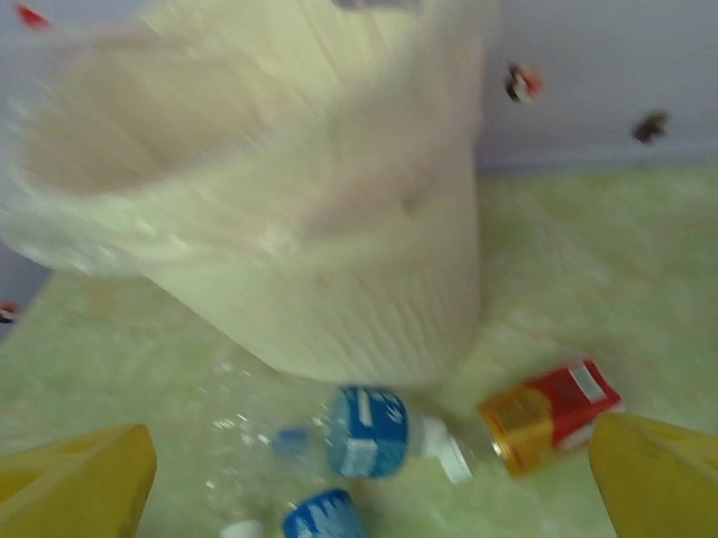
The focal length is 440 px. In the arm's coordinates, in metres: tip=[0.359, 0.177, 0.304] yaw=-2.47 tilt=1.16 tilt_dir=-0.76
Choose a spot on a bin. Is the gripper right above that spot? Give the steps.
Bin: at (338, 258)
Going straight down, the gripper lands: below the picture
Gap right in the picture ≈ -0.030 m
Gap up in the picture ≈ 0.104 m
Picture right, in the arm's axes = (cos(yaw), sin(yaw)) = (cos(-2.47), sin(-2.47)) = (-0.783, -0.622)
Picture up, in the arm's axes = (-sin(yaw), cos(yaw)) = (0.622, -0.783)
Move = gap right * picture right + gap up * picture up = -0.030 * (-0.783, -0.622) + 0.104 * (0.622, -0.783) = (0.088, -0.063) m
Goal = tip + move = (0.359, 0.177) + (0.088, -0.063) = (0.447, 0.114) m
Length of the move = sqrt(0.088^2 + (-0.063)^2) = 0.108 m
Lined up (within 0.02 m)? 0.108 >= 0.02, so no
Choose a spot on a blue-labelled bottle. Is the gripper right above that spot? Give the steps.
Blue-labelled bottle: at (370, 430)
Going straight down, the gripper lands: below the picture
Gap right in the picture ≈ -0.063 m
Gap up in the picture ≈ 0.080 m
Picture right, in the arm's axes = (cos(yaw), sin(yaw)) = (cos(-2.47), sin(-2.47)) = (-0.783, -0.622)
Picture up, in the arm's axes = (-sin(yaw), cos(yaw)) = (0.622, -0.783)
Move = gap right * picture right + gap up * picture up = -0.063 * (-0.783, -0.622) + 0.080 * (0.622, -0.783) = (0.099, -0.023) m
Goal = tip + move = (0.359, 0.177) + (0.099, -0.023) = (0.458, 0.154) m
Length of the move = sqrt(0.099^2 + (-0.023)^2) = 0.102 m
Lined up (within 0.02 m)? 0.102 >= 0.02, so no
